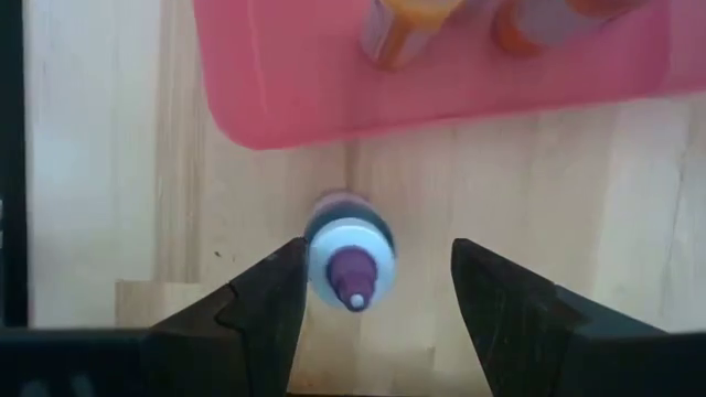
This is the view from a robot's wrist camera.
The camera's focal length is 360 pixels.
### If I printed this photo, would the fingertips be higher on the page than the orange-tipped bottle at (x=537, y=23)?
No.

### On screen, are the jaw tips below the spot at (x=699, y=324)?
No.

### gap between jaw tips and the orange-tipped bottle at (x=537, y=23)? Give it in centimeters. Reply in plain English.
About 13.6 cm.

